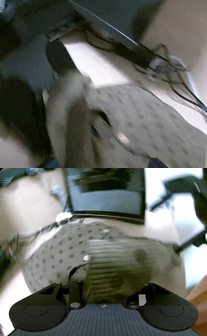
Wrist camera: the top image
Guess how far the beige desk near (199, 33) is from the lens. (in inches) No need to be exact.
19

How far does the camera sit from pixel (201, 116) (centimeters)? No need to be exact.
47

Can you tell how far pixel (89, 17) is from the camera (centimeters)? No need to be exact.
45

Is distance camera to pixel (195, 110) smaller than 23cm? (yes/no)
No

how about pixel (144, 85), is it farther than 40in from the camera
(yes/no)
No

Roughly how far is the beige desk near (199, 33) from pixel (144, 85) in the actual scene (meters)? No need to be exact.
0.20

